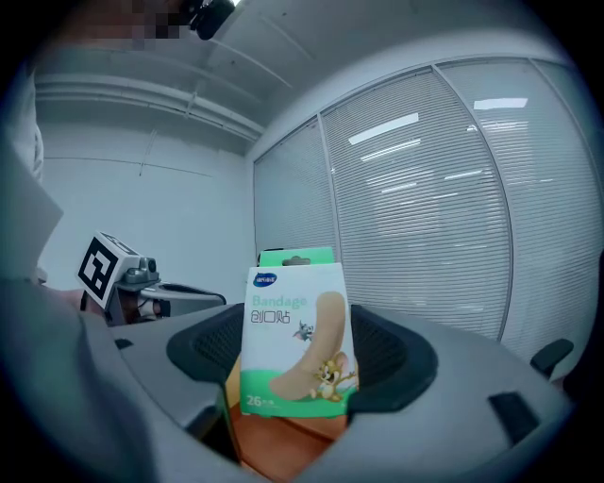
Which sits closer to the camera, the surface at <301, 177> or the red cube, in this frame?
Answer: This image doesn't seem to have a red cube in it.
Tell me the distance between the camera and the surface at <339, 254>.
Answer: around 1020 millimetres
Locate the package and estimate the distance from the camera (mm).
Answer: <296, 344>, 72 millimetres
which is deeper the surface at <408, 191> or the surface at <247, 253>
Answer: the surface at <247, 253>
